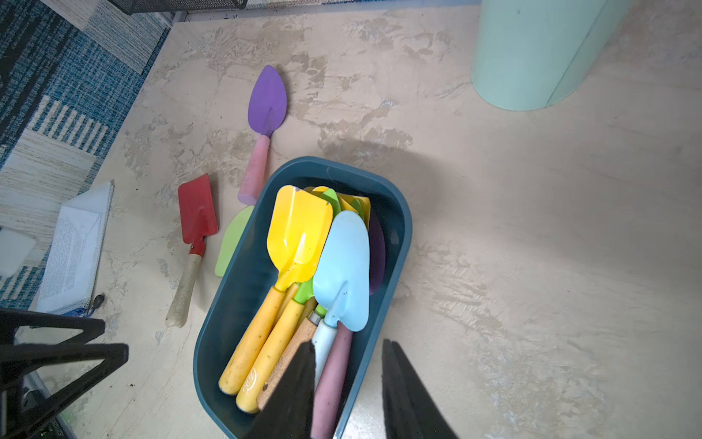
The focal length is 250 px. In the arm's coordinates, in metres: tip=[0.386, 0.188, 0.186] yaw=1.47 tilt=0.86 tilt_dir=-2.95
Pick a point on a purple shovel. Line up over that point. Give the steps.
Purple shovel: pixel (267, 104)
Going straight down, the gripper lands at: (403, 331)
Gap right in the picture ≈ -0.186 m
Gap up in the picture ≈ 0.303 m
Picture right, in the arm's axes = (cos(yaw), sin(yaw)) = (cos(1.47), sin(1.47)) = (0.101, 0.995)
Picture up, in the arm's axes = (-sin(yaw), cos(yaw)) = (-0.995, 0.101)
Move = gap right × picture right + gap up × picture up = -0.186 × (0.101, 0.995) + 0.303 × (-0.995, 0.101) = (-0.320, -0.154) m
Goal = tip + move = (0.386, 0.188) + (-0.320, -0.154) = (0.066, 0.034) m
Distance to move = √((-0.320)² + (-0.154)²) = 0.355 m
Lined up before moving (within 0.02 m)? 0.355 ≥ 0.02, so no
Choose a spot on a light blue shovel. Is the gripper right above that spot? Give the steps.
Light blue shovel: pixel (340, 282)
Going straight down, the gripper lands at: (403, 331)
Gap right in the picture ≈ -0.047 m
Gap up in the picture ≈ 0.040 m
Picture right, in the arm's axes = (cos(yaw), sin(yaw)) = (cos(1.47), sin(1.47)) = (0.101, 0.995)
Picture up, in the arm's axes = (-sin(yaw), cos(yaw)) = (-0.995, 0.101)
Move = gap right × picture right + gap up × picture up = -0.047 × (0.101, 0.995) + 0.040 × (-0.995, 0.101) = (-0.045, -0.043) m
Goal = tip + move = (0.386, 0.188) + (-0.045, -0.043) = (0.341, 0.145) m
Distance to move = √((-0.045)² + (-0.043)²) = 0.062 m
Lined up (within 0.02 m)? 0.062 ≥ 0.02, so no
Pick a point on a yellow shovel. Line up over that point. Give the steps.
Yellow shovel: pixel (301, 221)
Going straight down, the gripper lands at: (403, 331)
Gap right in the picture ≈ -0.089 m
Gap up in the picture ≈ 0.099 m
Picture right, in the arm's axes = (cos(yaw), sin(yaw)) = (cos(1.47), sin(1.47)) = (0.101, 0.995)
Picture up, in the arm's axes = (-sin(yaw), cos(yaw)) = (-0.995, 0.101)
Move = gap right × picture right + gap up × picture up = -0.089 × (0.101, 0.995) + 0.099 × (-0.995, 0.101) = (-0.107, -0.079) m
Goal = tip + move = (0.386, 0.188) + (-0.107, -0.079) = (0.279, 0.109) m
Distance to move = √((-0.107)² + (-0.079)²) = 0.133 m
Lined up before moving (within 0.02 m)? 0.133 ≥ 0.02, so no
